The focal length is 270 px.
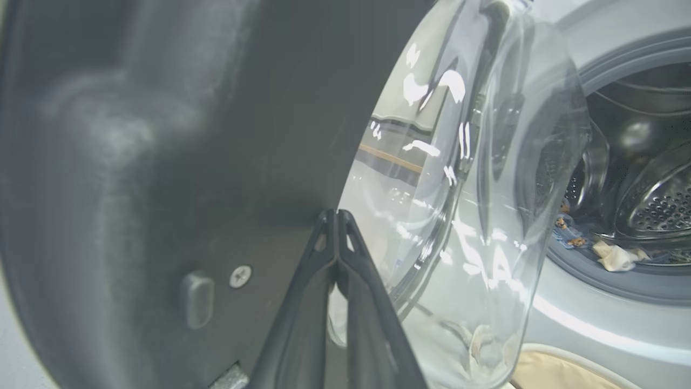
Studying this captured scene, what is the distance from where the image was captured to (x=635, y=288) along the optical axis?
1.132ft

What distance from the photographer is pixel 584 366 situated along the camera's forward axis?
383mm

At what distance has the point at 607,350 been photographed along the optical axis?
0.372 metres

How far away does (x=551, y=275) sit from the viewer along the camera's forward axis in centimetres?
42.0

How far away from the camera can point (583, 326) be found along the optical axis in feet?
1.311

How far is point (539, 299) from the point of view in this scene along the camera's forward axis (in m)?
0.438

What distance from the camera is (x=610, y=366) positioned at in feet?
1.222

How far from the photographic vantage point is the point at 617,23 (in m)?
0.274

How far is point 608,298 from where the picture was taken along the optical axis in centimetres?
37.2
